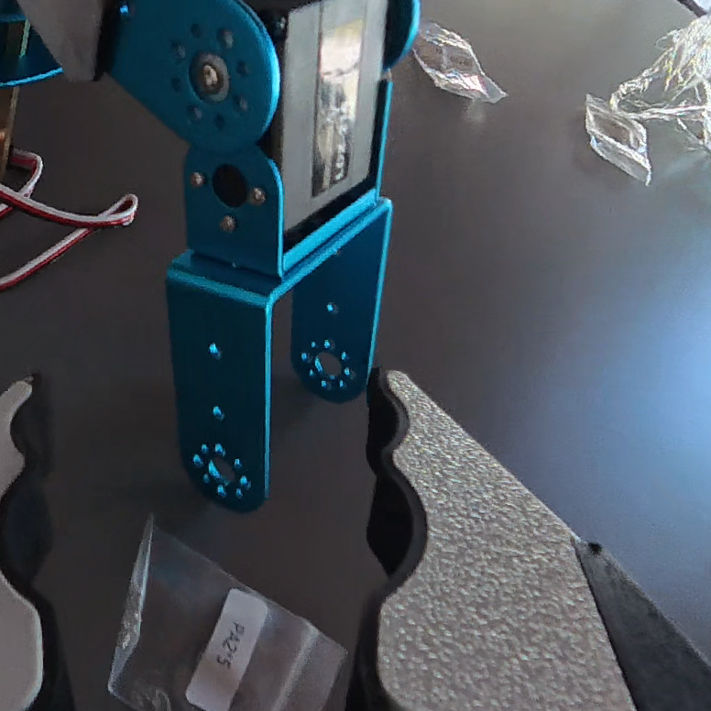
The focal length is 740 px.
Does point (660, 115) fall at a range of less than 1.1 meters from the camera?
Yes.
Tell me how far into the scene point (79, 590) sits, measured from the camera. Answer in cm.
About 15.1 centimeters.
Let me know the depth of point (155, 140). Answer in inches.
About 10.2 inches.
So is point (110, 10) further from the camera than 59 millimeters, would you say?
Yes.
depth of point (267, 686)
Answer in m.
About 0.161 meters.
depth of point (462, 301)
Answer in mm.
About 289 millimeters.
